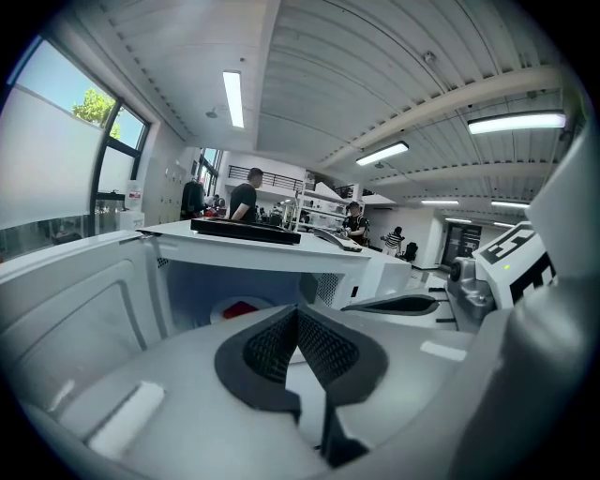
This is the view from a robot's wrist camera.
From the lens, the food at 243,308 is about 1.0 ft away.
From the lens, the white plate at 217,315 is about 0.9 ft away.
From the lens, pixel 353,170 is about 10.9 ft away.
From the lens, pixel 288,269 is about 0.6 ft away.
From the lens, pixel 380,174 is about 10.6 ft away.
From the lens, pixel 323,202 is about 11.8 ft away.
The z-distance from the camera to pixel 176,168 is 7.5 ft.
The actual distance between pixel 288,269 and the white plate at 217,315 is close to 0.7 ft.
